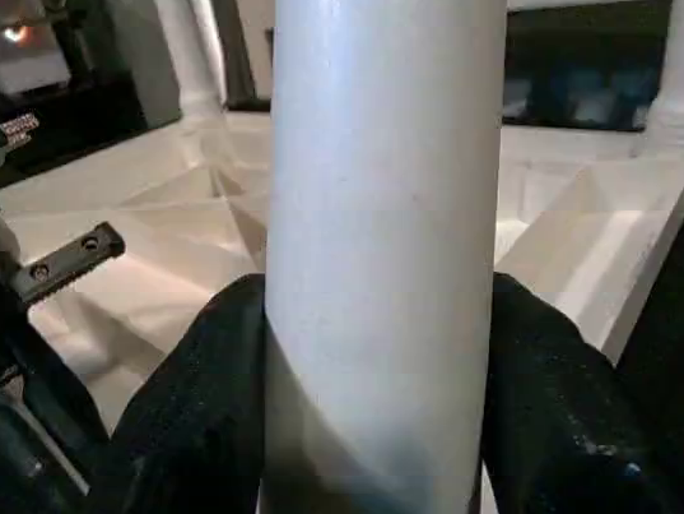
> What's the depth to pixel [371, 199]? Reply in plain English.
It's about 71 mm away.
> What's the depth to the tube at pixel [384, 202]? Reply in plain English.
It's about 70 mm away.
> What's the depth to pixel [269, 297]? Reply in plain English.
It's about 83 mm away.
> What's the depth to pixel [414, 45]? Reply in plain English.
It's about 69 mm away.
